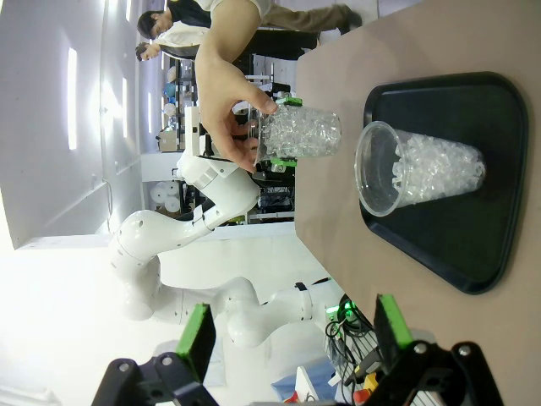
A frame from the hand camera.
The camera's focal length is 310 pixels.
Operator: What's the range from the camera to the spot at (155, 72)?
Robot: 5.56 m
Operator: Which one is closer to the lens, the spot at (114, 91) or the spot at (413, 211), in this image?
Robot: the spot at (413, 211)
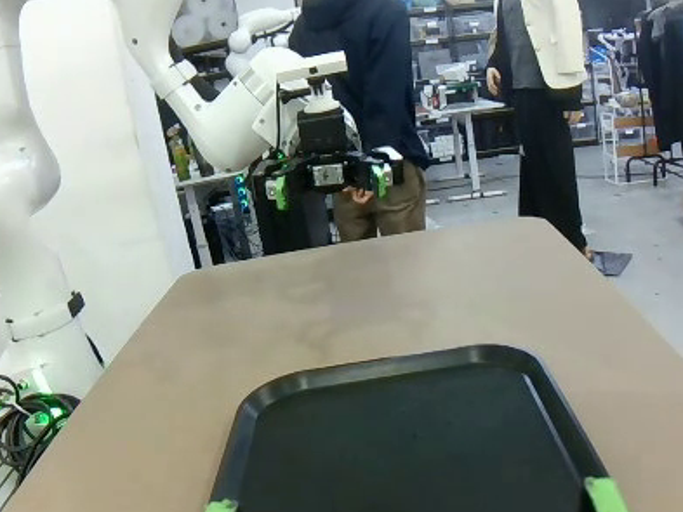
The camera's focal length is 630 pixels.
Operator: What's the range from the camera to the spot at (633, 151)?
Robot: 4.57 m
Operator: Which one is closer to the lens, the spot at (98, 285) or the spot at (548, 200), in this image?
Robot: the spot at (98, 285)
